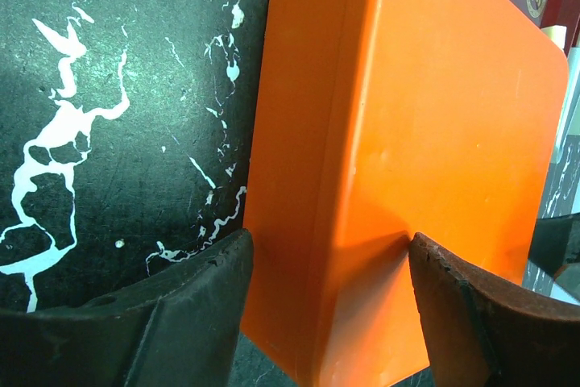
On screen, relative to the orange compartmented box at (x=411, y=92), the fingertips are lower.
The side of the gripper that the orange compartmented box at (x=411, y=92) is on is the right.
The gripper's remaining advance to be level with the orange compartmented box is 2.9 centimetres.
